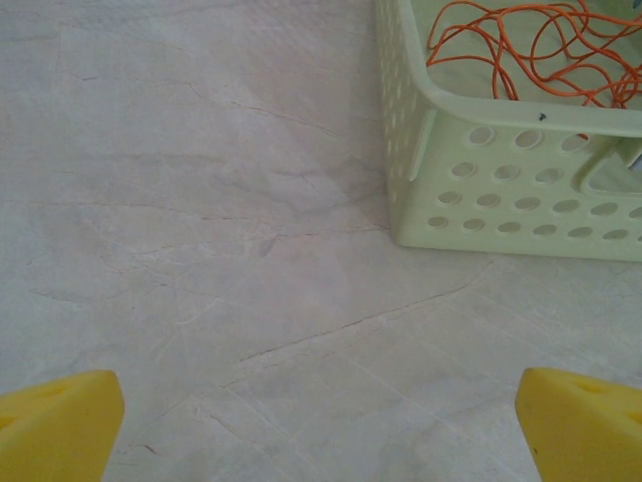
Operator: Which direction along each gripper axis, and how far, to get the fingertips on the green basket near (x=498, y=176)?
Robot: Go 0.063 metres to the right, 0.033 metres up and 0.064 metres forward.
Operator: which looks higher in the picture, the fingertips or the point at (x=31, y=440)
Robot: In the picture, the fingertips appear higher than the point at (x=31, y=440).
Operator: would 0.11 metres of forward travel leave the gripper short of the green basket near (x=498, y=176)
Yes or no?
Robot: No
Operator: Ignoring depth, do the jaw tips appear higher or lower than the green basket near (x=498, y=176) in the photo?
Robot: The jaw tips are lower in the photo.
